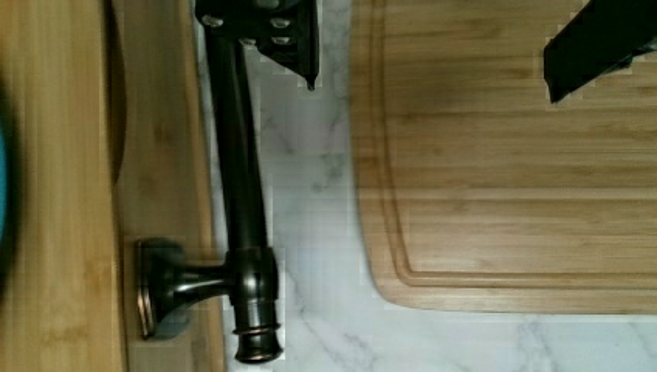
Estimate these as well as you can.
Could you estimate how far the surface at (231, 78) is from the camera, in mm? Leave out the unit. 262
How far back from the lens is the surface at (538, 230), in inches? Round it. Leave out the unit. 12
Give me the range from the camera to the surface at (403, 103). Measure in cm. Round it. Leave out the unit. 32
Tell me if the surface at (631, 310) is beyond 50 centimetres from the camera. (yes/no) No.
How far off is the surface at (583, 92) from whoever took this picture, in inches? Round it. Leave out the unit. 12
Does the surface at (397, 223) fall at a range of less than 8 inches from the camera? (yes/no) No.
